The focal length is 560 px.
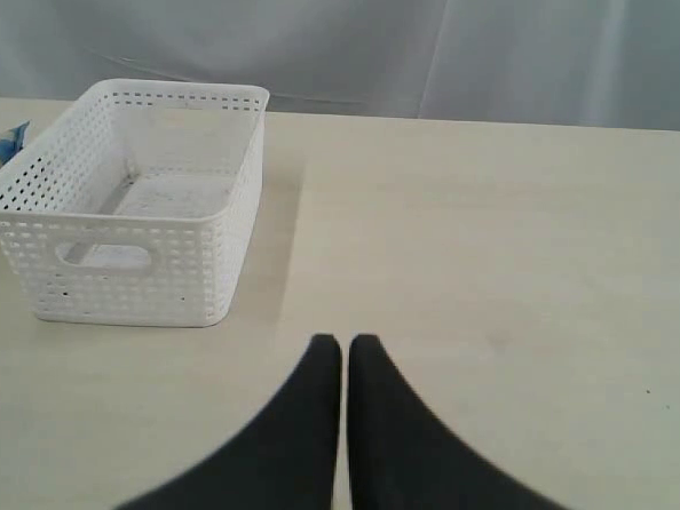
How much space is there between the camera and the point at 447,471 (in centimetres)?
6.9

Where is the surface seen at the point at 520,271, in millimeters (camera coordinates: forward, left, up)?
(440, -139, -13)

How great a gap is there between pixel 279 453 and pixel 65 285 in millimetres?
321

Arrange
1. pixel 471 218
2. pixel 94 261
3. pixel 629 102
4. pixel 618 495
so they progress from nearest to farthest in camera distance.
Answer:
1. pixel 618 495
2. pixel 94 261
3. pixel 471 218
4. pixel 629 102

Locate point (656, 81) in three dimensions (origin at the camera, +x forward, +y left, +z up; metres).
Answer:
(0.988, -0.549, 0.302)

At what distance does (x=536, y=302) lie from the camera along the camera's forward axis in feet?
1.35

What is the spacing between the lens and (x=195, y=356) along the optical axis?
35.5 centimetres

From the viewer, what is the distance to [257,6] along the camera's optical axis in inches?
36.98

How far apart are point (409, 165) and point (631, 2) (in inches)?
23.89

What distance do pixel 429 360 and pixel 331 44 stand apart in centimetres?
76.1

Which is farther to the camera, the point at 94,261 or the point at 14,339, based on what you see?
the point at 94,261

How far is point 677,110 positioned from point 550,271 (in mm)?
780

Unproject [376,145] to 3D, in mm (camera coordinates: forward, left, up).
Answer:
(609, -39, 119)

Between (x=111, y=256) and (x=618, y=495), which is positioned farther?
(x=111, y=256)

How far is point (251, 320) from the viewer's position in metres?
0.38

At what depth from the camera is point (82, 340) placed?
36.1 centimetres

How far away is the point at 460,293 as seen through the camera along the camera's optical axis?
16.33 inches

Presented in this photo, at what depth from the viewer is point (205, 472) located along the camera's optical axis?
0.07 m

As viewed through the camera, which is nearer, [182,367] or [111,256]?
[182,367]

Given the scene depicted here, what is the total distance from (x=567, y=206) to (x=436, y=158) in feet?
0.45

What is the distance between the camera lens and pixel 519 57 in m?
0.98

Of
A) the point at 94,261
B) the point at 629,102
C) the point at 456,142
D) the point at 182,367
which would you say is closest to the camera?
the point at 182,367

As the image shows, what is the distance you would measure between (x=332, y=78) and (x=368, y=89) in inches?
2.71
